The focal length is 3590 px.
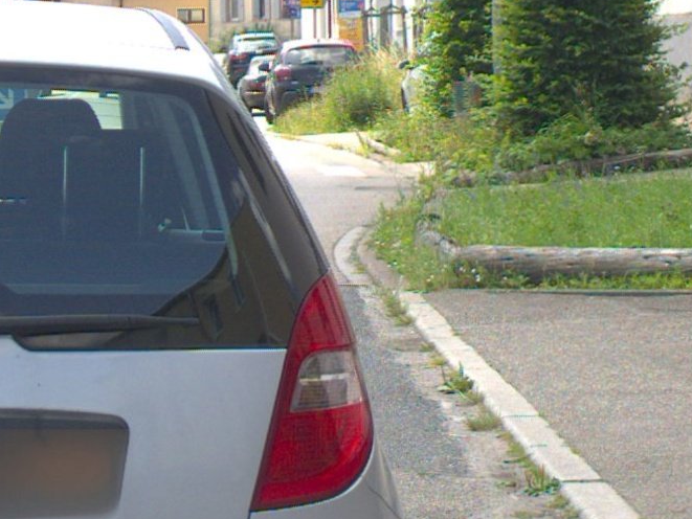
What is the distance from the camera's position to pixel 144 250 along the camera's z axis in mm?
6055

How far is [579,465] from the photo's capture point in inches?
506

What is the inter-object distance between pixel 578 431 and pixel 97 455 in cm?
810

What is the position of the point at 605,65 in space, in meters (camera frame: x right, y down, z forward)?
(2.61, -1.94, 36.24)

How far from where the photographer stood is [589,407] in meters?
14.6

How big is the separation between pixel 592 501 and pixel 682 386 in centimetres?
337

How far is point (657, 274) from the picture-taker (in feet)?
66.6

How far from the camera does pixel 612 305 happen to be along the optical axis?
19571mm

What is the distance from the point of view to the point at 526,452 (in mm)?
13489

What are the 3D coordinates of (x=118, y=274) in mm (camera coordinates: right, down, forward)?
(-379, 25, 5994)

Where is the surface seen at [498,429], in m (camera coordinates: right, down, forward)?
(0.59, 0.66, 14.09)

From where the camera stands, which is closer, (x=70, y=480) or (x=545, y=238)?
(x=70, y=480)

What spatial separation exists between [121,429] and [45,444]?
0.13m

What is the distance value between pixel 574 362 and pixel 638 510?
5009 mm

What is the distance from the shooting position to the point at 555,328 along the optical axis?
18420 mm

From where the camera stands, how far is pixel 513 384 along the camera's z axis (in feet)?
51.6

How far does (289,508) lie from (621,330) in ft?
40.1

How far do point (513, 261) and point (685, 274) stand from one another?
118cm

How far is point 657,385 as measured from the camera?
606 inches
